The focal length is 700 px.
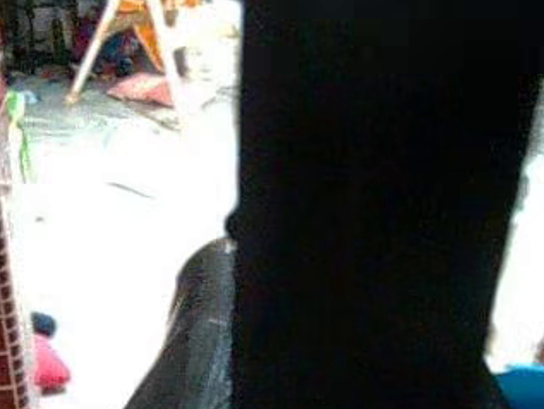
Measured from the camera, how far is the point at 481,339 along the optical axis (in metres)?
0.06

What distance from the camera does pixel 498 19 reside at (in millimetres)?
52

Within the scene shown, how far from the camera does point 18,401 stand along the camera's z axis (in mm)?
805

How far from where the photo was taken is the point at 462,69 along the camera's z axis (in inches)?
2.07

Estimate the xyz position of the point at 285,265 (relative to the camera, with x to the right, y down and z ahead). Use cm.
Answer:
(0.1, 0.5, 5.6)

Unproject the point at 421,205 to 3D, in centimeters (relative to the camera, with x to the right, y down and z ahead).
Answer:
(1.1, 0.0, 5.4)

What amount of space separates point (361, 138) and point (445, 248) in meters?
0.01

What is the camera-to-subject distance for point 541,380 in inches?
39.63

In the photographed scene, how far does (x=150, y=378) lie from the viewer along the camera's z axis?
0.270 feet

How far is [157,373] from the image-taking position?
8.3cm

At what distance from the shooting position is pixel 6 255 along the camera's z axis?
28.75 inches

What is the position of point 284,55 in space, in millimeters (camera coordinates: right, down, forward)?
(1, -11, 53)

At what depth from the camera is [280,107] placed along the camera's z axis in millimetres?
54
